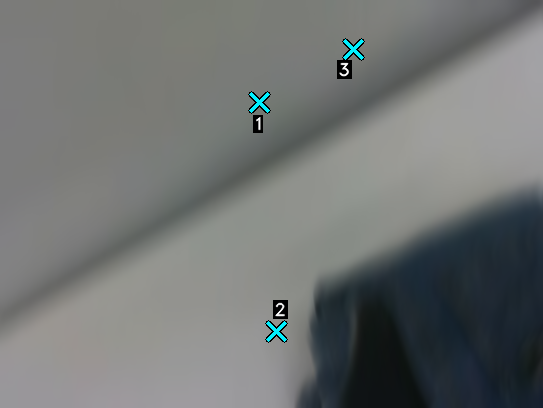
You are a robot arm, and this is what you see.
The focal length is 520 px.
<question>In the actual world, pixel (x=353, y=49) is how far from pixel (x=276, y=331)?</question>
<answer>27.8 cm</answer>
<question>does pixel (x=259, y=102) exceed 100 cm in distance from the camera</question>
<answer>No</answer>
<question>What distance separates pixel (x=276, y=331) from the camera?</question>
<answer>48.4 cm</answer>
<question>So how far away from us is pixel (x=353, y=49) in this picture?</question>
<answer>50.2 cm</answer>
